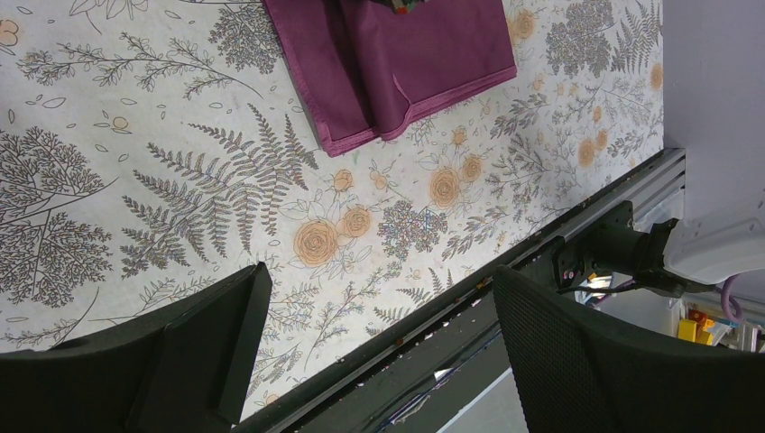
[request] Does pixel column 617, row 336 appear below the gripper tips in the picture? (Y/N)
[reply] Y.
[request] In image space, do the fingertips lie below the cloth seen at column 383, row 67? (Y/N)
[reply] Y.
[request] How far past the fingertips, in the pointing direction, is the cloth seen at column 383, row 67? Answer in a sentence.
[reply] Only counting the approach direction, the cloth seen at column 383, row 67 is forward of the fingertip plane by 20 cm.
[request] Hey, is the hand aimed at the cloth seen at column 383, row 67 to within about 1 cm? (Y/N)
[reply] N
